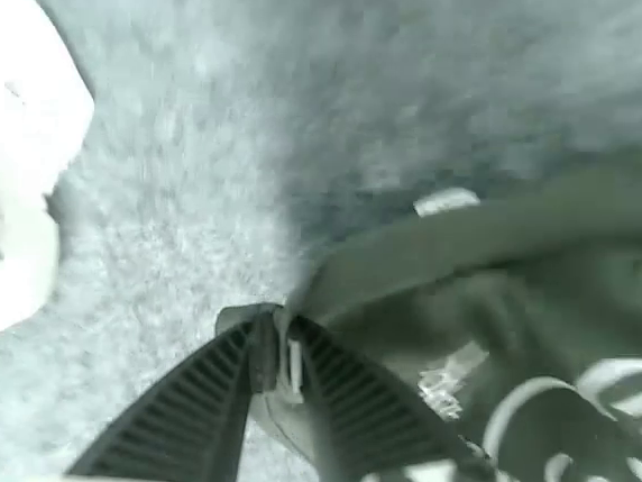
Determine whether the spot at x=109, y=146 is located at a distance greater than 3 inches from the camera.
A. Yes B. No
A
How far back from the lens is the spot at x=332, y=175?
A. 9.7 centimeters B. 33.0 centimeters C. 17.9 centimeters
C
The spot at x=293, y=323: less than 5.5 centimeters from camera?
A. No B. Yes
A
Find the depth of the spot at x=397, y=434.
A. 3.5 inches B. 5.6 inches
A
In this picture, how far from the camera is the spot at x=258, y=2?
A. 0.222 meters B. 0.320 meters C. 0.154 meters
C
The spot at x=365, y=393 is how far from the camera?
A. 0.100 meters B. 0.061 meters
A
